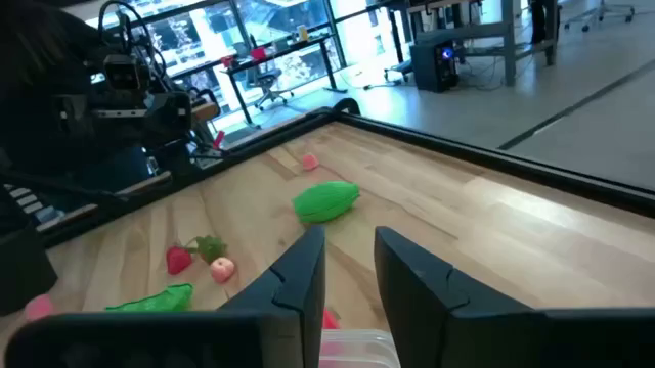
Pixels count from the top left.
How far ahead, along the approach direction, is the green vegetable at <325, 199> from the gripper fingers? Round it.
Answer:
Estimated 30 cm.
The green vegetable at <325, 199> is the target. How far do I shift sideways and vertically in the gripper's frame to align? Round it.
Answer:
It's 1 cm to the left and 11 cm down.
